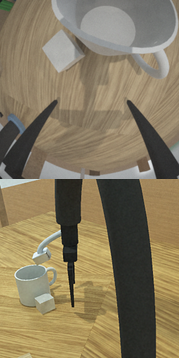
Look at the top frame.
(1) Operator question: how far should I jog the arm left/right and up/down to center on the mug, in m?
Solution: right 0.046 meters and up 0.109 meters
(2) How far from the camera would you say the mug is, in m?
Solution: around 0.089 meters
